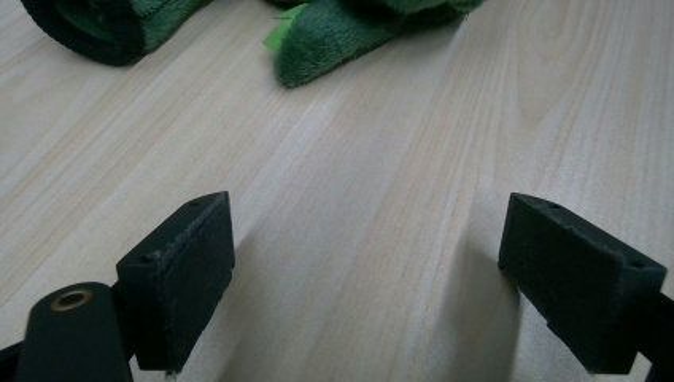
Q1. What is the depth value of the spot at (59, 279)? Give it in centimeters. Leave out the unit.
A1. 10.1

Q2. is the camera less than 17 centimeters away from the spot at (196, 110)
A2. yep

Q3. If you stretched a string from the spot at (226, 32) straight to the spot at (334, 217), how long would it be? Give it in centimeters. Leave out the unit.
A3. 10.1

